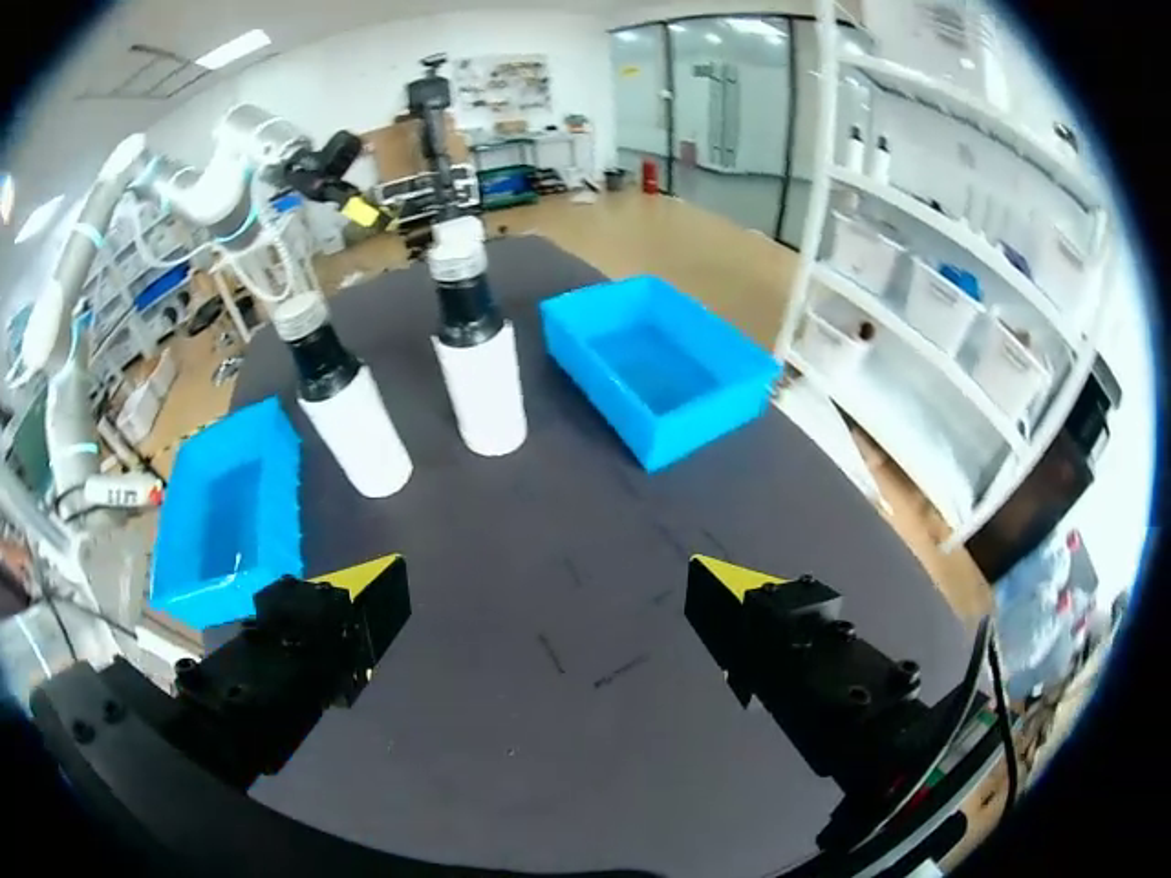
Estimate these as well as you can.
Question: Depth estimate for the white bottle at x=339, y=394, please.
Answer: 25.3cm.

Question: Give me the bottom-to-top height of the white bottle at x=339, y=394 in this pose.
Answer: 19.8cm.

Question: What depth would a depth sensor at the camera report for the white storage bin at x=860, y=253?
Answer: 97.1cm.

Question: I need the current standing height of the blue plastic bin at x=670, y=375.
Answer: 7.4cm.

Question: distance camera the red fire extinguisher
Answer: 376.5cm.

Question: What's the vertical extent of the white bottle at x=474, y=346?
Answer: 19.9cm.

